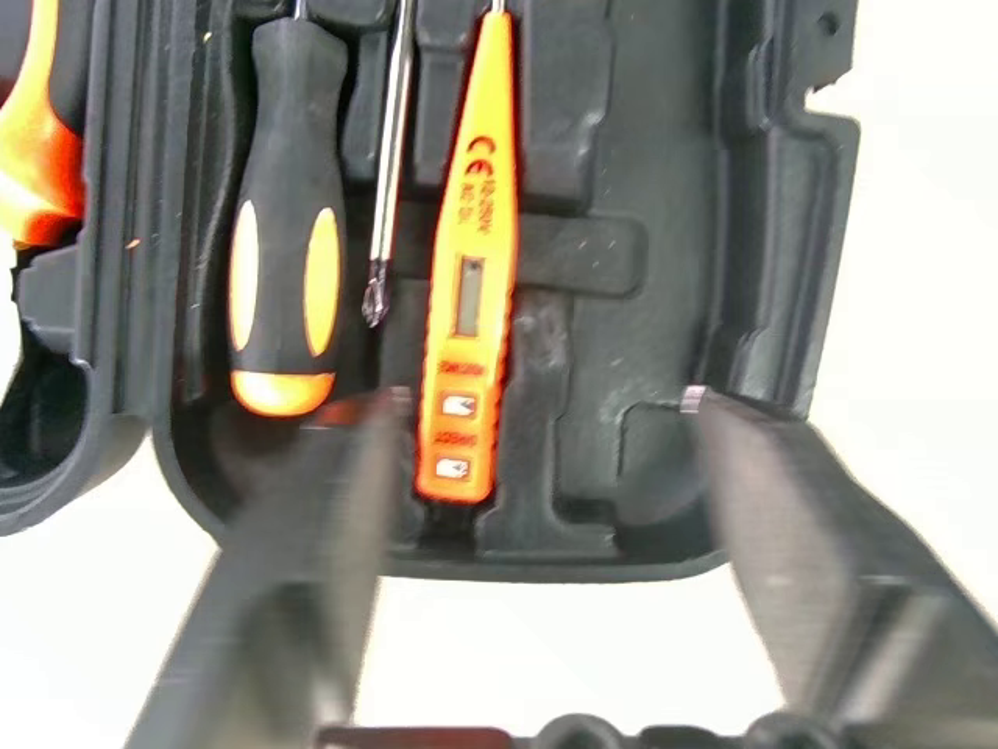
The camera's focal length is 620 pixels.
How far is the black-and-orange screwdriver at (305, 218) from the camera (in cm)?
12.3
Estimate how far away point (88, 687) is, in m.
0.134
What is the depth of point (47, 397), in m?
0.129
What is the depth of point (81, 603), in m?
0.132
